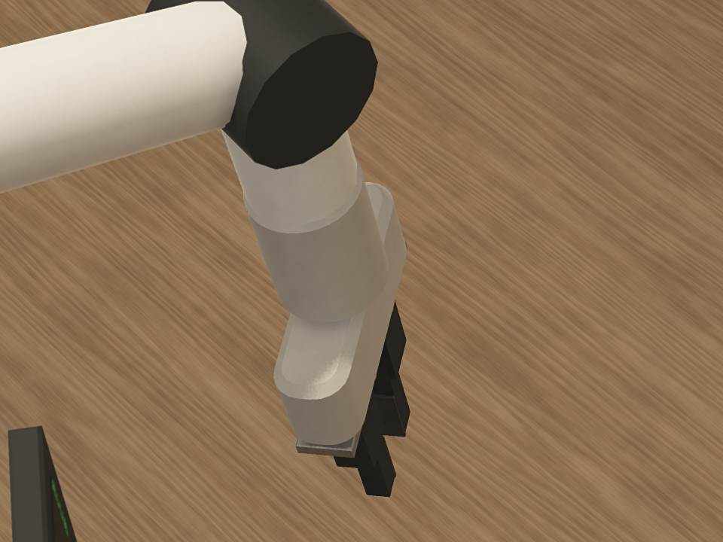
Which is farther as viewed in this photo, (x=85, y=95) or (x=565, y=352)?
(x=565, y=352)

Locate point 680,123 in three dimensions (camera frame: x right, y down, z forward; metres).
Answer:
(0.374, -0.174, 2.359)

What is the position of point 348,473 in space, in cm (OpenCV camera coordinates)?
(-1.4, 21.1, 208.4)

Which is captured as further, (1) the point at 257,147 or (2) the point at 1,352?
(2) the point at 1,352

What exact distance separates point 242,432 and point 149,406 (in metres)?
0.107

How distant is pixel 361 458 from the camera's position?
844 millimetres

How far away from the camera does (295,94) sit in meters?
0.676

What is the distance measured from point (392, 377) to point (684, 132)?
1.534 metres

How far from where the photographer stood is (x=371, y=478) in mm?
877

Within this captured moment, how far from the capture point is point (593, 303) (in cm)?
220.5

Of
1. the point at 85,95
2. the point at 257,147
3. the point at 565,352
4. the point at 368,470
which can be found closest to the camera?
the point at 85,95

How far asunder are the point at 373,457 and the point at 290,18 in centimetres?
24.1

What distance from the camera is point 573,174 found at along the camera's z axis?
2.318 meters

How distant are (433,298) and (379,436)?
136.7cm

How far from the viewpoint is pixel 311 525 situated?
80.65 inches

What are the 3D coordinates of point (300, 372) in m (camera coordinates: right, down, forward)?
(-0.024, 0.039, 0.778)

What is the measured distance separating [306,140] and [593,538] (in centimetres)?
138.9

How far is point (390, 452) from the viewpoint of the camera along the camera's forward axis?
6.885 ft

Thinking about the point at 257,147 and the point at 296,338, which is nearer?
the point at 257,147

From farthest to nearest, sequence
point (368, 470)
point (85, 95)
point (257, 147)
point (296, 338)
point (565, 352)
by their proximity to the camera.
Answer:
point (565, 352)
point (368, 470)
point (296, 338)
point (257, 147)
point (85, 95)

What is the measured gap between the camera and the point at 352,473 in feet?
6.840

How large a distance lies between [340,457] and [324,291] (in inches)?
4.08

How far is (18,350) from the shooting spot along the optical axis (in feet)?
7.209
